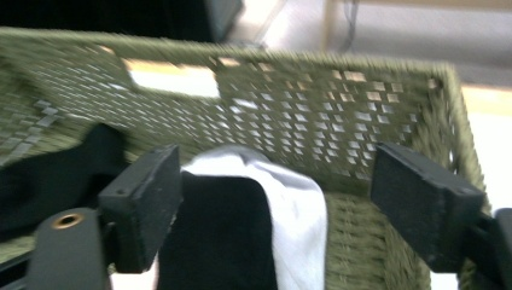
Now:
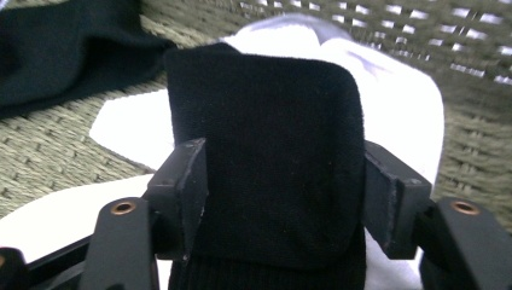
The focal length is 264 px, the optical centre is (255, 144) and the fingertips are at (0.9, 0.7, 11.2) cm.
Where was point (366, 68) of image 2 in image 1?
[275, 178]
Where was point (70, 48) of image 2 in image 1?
[76, 181]
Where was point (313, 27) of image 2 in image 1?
[242, 155]
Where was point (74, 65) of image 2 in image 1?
[77, 193]
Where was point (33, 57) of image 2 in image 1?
[45, 189]
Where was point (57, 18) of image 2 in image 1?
[65, 159]
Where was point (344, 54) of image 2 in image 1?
[261, 171]
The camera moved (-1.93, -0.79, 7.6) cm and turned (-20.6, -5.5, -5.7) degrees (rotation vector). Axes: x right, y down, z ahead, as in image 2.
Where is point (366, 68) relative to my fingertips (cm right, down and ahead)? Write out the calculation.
Same point in image 1: (275, 178)
Lens distortion: small
Corrected for the turn = (275, 178) rotated by (20.6, 5.5, 5.7) degrees = (303, 85)
Parallax in x = 303 − 366 = -63 px
Pixels from centre = 303 − 255 = 48 px
Depth = (focal length × move right − pixels from centre × move ahead) / parallax = (264 × (-1.93) − 48 × 7.6) / (-63) = (-509.52 − 364.8) / (-63) = -874.32 / (-63) = 13.9 cm
Right of the camera = (x − centre x) × depth / focal length = (366 − 255) × 13.9 / 264 = 5.8 cm
Down from the camera = (y − centre y) × depth / focal length = (68 − 144) × 13.9 / 264 = -4.0 cm
Offset = (right, down, depth) − fingertips = (5.8, -4.0, 13.9) − (0.9, 0.7, 11.2) = (4.9, -4.7, 2.7) cm
Is that point where the fingertips would close? no
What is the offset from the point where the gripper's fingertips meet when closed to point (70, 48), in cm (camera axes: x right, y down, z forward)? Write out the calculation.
Same point in image 1: (76, 181)
Lens distortion: small
Corrected for the turn = (76, 181) rotated by (20.6, 5.5, 5.7) degrees = (109, 69)
Parallax in x = 109 − 70 = 39 px
Pixels from centre = 109 − 255 = -146 px
Depth = (focal length × move right − pixels from centre × move ahead) / parallax = (264 × (-1.93) − (-146) × 7.6) / 39 = (-509.52 − (-1109.6)) / 39 = 600.08 / 39 = 15.4 cm
Right of the camera = (x − centre x) × depth / focal length = (70 − 255) × 15.4 / 264 = -10.8 cm
Down from the camera = (y − centre y) × depth / focal length = (48 − 144) × 15.4 / 264 = -5.6 cm
Offset = (right, down, depth) − fingertips = (-10.8, -5.6, 15.4) − (0.9, 0.7, 11.2) = (-11.7, -6.3, 4.2) cm
Is that point where the fingertips would close? no
